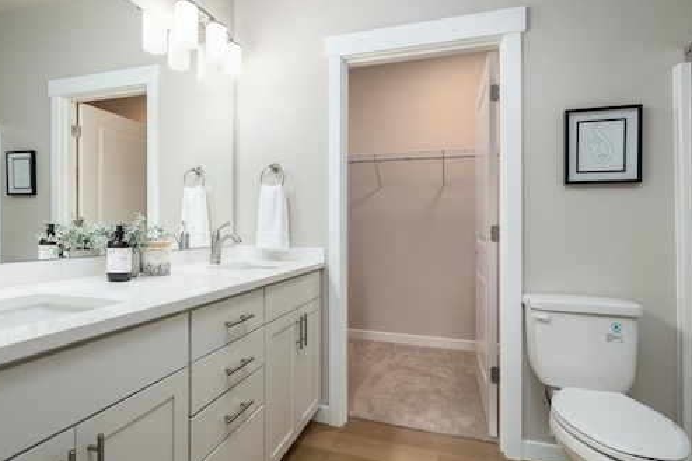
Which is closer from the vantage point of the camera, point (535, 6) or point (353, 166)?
point (535, 6)

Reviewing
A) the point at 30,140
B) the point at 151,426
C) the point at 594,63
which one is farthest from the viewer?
the point at 594,63

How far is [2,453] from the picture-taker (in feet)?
1.83

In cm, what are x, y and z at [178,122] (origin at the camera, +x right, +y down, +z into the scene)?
(-87, -55, 185)

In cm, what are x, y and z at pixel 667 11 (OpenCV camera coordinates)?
(138, -95, 175)

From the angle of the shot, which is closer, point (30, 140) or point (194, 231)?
point (30, 140)

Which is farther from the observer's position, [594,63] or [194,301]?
[594,63]

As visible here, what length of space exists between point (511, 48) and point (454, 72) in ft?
5.11

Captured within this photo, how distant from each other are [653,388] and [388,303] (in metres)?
2.01

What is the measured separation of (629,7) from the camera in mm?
1773

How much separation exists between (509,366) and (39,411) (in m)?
1.83

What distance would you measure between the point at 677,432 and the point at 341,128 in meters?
1.79

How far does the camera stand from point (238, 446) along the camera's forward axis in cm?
123

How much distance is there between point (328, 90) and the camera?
2.08m

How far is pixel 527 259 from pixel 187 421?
1602 millimetres

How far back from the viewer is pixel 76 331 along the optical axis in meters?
0.66

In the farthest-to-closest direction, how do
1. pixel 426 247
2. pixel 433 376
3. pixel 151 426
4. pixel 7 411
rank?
pixel 426 247
pixel 433 376
pixel 151 426
pixel 7 411

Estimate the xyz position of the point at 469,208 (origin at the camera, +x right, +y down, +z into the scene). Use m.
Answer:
(1.05, -0.19, 3.29)

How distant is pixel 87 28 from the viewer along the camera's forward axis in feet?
4.44

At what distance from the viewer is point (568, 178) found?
5.86 feet

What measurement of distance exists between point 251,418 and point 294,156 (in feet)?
4.56

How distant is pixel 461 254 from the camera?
10.9 ft

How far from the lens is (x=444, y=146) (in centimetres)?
335
